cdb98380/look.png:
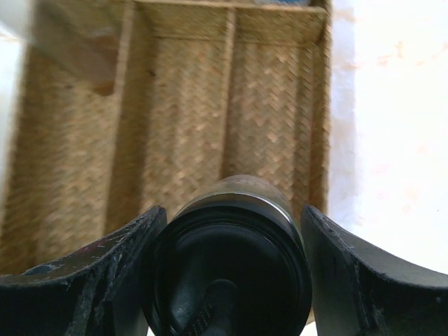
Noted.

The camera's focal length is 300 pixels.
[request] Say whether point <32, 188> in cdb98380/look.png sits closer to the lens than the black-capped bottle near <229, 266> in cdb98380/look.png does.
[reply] No.
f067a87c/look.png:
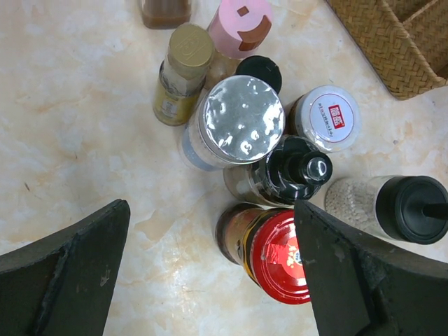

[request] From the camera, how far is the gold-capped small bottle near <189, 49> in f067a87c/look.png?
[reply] Maybe 7.4 inches.
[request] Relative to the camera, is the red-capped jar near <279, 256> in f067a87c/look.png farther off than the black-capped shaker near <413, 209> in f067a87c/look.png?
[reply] No.
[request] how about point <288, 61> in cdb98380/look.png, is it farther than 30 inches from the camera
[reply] No.
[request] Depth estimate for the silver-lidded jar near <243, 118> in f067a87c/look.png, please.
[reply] 7.7 inches.
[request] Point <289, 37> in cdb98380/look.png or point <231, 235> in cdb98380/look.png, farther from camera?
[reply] Point <289, 37> in cdb98380/look.png is deeper.
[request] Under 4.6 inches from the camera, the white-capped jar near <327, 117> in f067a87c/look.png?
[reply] No.
